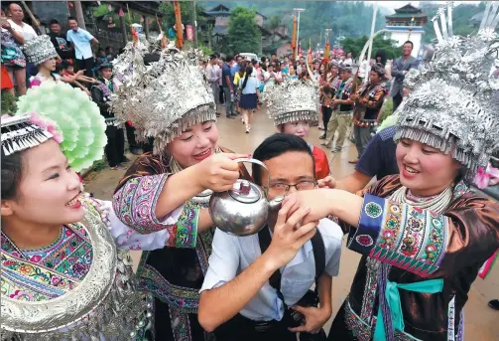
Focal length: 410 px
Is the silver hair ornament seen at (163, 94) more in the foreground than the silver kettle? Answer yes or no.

no

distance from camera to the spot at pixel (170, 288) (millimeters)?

1415 millimeters

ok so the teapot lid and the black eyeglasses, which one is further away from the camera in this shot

the black eyeglasses

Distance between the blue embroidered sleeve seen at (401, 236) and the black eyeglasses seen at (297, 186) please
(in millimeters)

329 millimeters

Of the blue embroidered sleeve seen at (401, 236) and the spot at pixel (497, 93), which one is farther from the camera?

the spot at pixel (497, 93)

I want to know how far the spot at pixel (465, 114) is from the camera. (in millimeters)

1042 millimeters

